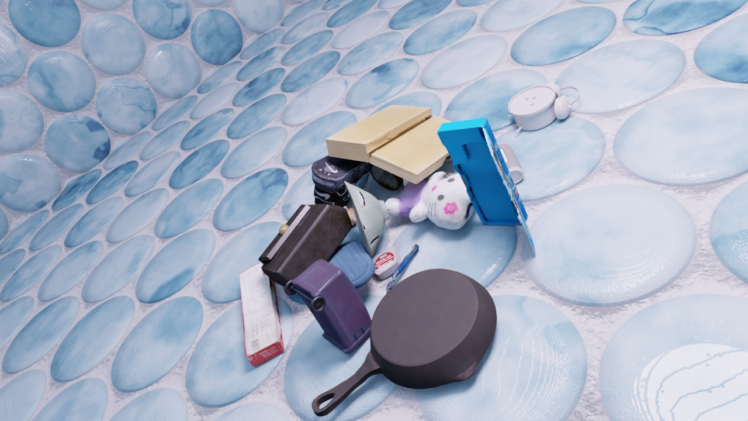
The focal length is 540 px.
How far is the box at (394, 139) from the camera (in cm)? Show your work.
Endpoints: (331, 135), (437, 169)
True size ≈ 25.4 cm
Size in pixels = sqrt((437 - 331)^2 + (169 - 135)^2) = 111 px
Depth = focal length * true size / size in pixels = 540 * 25.4 / 111 = 123.6 cm
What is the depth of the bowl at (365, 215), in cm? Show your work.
Endpoints: (352, 184), (372, 257)
True size ≈ 16.0 cm
Size in pixels = sqrt((372 - 352)^2 + (257 - 184)^2) = 76 px
Depth = focal length * true size / size in pixels = 540 * 16.0 / 76 = 113.7 cm
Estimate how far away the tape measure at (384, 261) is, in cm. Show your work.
Endpoints: (392, 246), (378, 280)
True size ≈ 7.7 cm
Size in pixels = sqrt((392 - 378)^2 + (280 - 246)^2) = 37 px
Depth = focal length * true size / size in pixels = 540 * 7.7 / 37 = 112.4 cm
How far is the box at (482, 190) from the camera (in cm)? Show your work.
Endpoints: (467, 120), (533, 251)
True size ≈ 26.1 cm
Size in pixels = sqrt((533 - 467)^2 + (251 - 120)^2) = 147 px
Depth = focal length * true size / size in pixels = 540 * 26.1 / 147 = 95.9 cm
